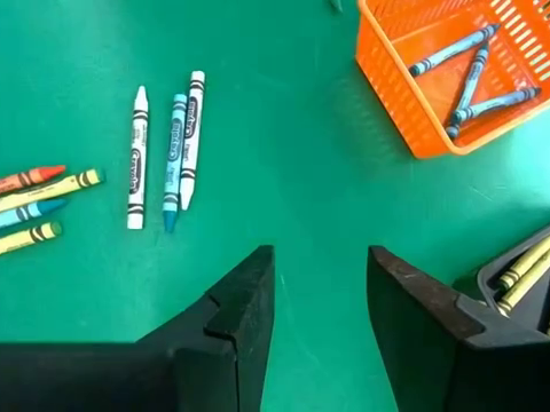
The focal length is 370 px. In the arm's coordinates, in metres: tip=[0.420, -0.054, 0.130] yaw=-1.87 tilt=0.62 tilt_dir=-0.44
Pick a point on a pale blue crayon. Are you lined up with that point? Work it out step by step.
Pale blue crayon: at (36, 210)
Spot straight below the gripper: (290, 284)
Offset right in the image: about -0.150 m
Offset up in the image: about 0.041 m
Image right, in the arm's axes = (cos(yaw), sin(yaw)) = (cos(-1.87), sin(-1.87)) = (-0.295, -0.956)
Image up, in the arm's axes = (-sin(yaw), cos(yaw)) = (0.956, -0.295)
Move = offset right * image right + offset up * image up = -0.150 * (-0.295, -0.956) + 0.041 * (0.956, -0.295) = (0.083, 0.131) m
Goal = tip + move = (0.420, -0.054) + (0.083, 0.131) = (0.503, 0.077) m
Distance to move = sqrt(0.083^2 + 0.131^2) = 0.155 m
Lined up (within 0.02 m)? 0.155 >= 0.02, so no
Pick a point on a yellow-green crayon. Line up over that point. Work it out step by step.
Yellow-green crayon: at (517, 292)
Spot straight below the gripper: (290, 284)
Offset right in the image: about 0.150 m
Offset up in the image: about -0.004 m
Image right, in the arm's axes = (cos(yaw), sin(yaw)) = (cos(-1.87), sin(-1.87)) = (-0.295, -0.956)
Image up, in the arm's axes = (-sin(yaw), cos(yaw)) = (0.956, -0.295)
Move = offset right * image right + offset up * image up = 0.150 * (-0.295, -0.956) + (-0.004) * (0.956, -0.295) = (-0.048, -0.142) m
Goal = tip + move = (0.420, -0.054) + (-0.048, -0.142) = (0.372, -0.196) m
Distance to move = sqrt((-0.048)^2 + (-0.142)^2) = 0.150 m
Lined up before moving (within 0.02 m)? 0.150 >= 0.02, so no
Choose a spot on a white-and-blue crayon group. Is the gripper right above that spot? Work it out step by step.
White-and-blue crayon group: at (469, 110)
Spot straight below the gripper: (290, 284)
Offset right in the image: about 0.123 m
Offset up in the image: about 0.120 m
Image right, in the arm's axes = (cos(yaw), sin(yaw)) = (cos(-1.87), sin(-1.87)) = (-0.295, -0.956)
Image up, in the arm's axes = (-sin(yaw), cos(yaw)) = (0.956, -0.295)
Move = offset right * image right + offset up * image up = 0.123 * (-0.295, -0.956) + 0.120 * (0.956, -0.295) = (0.078, -0.153) m
Goal = tip + move = (0.420, -0.054) + (0.078, -0.153) = (0.498, -0.207) m
Distance to move = sqrt(0.078^2 + (-0.153)^2) = 0.172 m
Lined up (within 0.02 m)? 0.172 >= 0.02, so no
